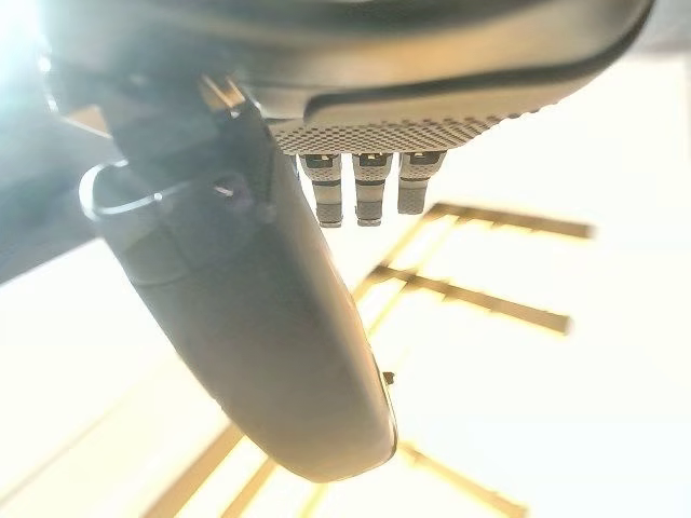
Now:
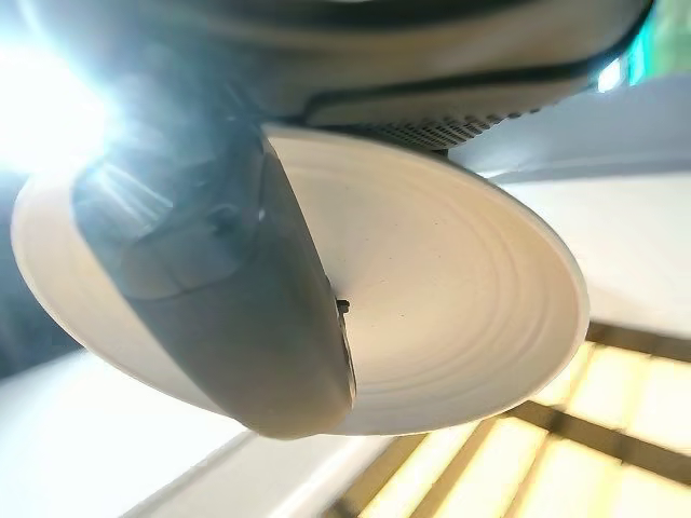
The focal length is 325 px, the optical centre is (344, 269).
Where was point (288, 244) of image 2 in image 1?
moved
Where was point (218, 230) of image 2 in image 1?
moved
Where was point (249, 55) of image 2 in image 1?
on the gripper
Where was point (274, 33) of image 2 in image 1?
on the gripper
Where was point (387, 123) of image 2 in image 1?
on the gripper
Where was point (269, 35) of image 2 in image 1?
on the gripper
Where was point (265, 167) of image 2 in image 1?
on the gripper
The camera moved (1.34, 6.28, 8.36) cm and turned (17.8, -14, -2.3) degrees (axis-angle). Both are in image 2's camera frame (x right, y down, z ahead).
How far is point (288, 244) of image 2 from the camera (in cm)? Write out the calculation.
Same point in image 1: it moved, so can't triangulate
Estimated depth ≈ 5.8 cm
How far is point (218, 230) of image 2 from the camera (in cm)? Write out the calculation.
Same point in image 1: it moved, so can't triangulate
Estimated depth ≈ 4.9 cm
